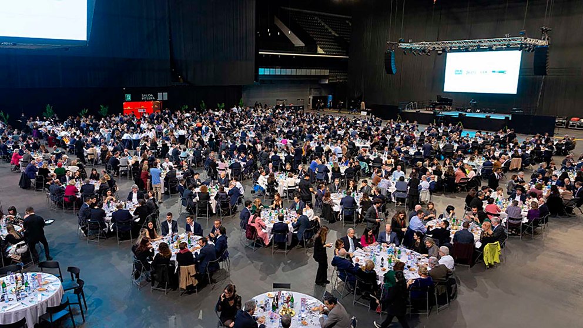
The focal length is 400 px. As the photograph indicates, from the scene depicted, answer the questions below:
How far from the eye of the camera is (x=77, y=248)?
10.5 meters

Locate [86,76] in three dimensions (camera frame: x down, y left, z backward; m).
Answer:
(-6.57, 15.32, -30.09)

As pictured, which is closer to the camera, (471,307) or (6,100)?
(471,307)

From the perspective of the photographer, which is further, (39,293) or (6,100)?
(6,100)

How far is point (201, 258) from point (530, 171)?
1691 cm

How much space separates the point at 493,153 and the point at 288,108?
26.2m

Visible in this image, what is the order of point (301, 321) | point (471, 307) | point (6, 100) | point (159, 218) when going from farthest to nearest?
point (6, 100) → point (159, 218) → point (471, 307) → point (301, 321)

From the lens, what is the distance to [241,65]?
3878cm

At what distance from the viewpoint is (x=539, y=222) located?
38.3ft

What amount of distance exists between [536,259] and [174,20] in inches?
1245

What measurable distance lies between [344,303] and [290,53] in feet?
123

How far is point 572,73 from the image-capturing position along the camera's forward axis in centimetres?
3038

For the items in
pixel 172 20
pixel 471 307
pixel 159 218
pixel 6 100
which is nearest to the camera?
pixel 471 307

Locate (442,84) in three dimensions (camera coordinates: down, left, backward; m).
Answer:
(-7.21, -13.80, -36.69)

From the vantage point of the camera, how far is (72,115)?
103 ft

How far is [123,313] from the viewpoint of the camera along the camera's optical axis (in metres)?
7.77

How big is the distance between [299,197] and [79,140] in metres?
12.6

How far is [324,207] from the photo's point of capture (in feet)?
41.1

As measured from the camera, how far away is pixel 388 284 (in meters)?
7.35

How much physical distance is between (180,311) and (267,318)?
2.28m

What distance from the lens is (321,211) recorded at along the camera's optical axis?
13305mm

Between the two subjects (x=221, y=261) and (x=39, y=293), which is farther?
(x=221, y=261)

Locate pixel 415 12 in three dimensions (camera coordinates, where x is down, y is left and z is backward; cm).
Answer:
(-1460, -1189, -3866)
